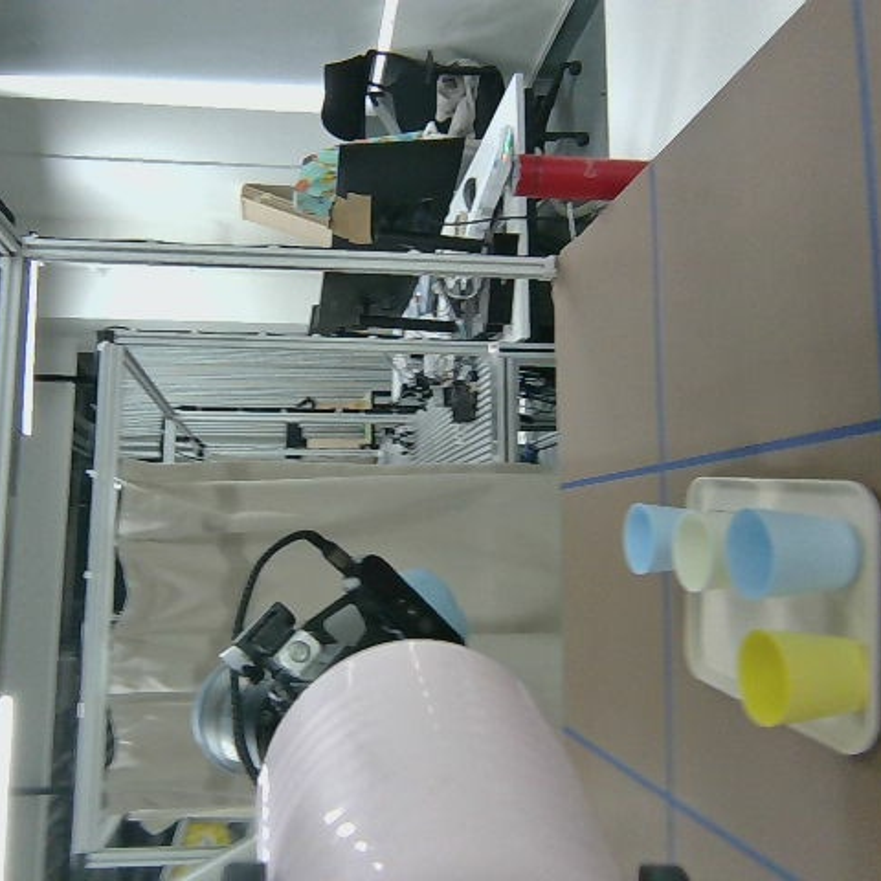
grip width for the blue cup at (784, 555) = 6.3 cm
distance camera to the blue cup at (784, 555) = 66.7 cm
